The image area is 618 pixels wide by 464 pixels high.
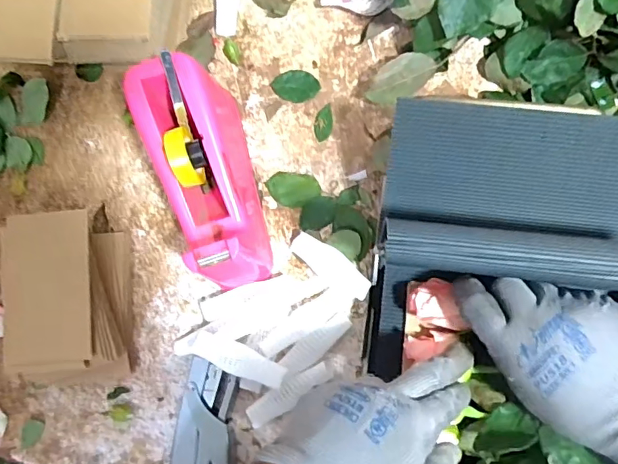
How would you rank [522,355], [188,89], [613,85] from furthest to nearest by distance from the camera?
[613,85], [188,89], [522,355]

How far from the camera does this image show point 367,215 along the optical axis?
1.626ft

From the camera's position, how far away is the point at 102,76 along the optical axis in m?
0.54

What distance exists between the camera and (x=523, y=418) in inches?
14.38

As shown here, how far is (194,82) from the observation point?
0.43 metres

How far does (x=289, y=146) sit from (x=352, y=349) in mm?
211

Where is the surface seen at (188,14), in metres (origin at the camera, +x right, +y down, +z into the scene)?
(-0.127, -0.230, 0.535)

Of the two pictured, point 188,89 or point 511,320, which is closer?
point 511,320

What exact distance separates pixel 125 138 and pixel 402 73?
28.9cm

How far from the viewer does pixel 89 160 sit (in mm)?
532

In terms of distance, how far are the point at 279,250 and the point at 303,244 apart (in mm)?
25

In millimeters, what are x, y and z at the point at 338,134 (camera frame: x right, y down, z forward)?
(30, -98, 509)

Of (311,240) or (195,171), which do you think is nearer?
(195,171)

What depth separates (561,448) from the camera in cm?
34.6

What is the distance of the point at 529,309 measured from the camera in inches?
13.16

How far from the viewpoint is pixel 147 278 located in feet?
1.69

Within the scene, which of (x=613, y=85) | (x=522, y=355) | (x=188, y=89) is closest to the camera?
(x=522, y=355)

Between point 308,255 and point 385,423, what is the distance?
22.7 centimetres

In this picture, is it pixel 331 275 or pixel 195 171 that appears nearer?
pixel 195 171

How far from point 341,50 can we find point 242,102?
114 mm

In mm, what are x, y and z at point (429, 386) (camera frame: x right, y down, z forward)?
(80, 103, 339)

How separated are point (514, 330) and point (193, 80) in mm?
315

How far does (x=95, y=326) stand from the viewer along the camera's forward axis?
468mm
